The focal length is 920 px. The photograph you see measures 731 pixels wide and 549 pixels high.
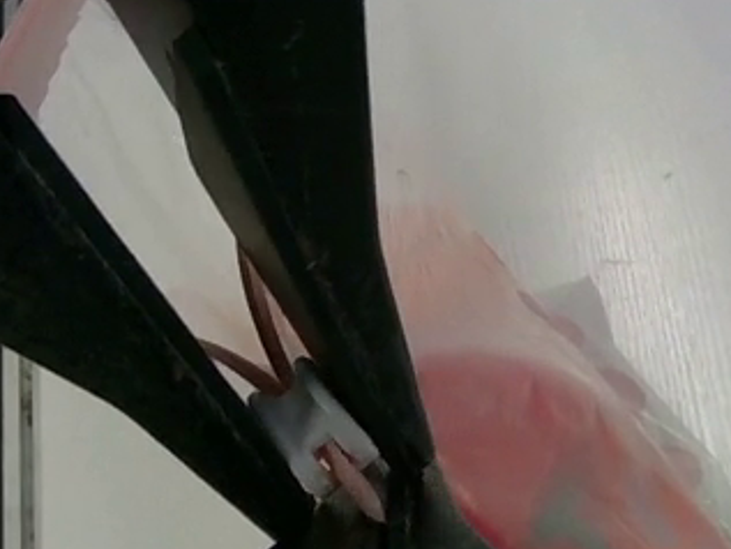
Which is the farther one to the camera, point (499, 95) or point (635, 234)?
point (499, 95)

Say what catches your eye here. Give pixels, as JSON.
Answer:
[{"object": "zipper", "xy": [268, 337]}]

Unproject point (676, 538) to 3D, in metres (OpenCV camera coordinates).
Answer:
(0.127, 0.107, 0.356)

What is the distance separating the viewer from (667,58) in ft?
1.433

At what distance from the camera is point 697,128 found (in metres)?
0.420

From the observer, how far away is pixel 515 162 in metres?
0.443

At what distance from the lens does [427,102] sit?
18.53 inches

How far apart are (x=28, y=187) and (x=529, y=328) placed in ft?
1.145

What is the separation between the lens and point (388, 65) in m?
0.486

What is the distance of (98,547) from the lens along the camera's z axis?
444mm

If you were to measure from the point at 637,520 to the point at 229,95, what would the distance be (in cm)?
32.6

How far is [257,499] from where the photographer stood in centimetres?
11.0

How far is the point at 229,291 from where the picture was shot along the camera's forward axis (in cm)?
46.8

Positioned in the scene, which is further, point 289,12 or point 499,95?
point 499,95

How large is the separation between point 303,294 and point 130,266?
2.0 cm

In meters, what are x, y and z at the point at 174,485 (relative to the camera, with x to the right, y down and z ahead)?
(-0.092, 0.103, 0.443)

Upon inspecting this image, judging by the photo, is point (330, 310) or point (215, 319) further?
point (215, 319)
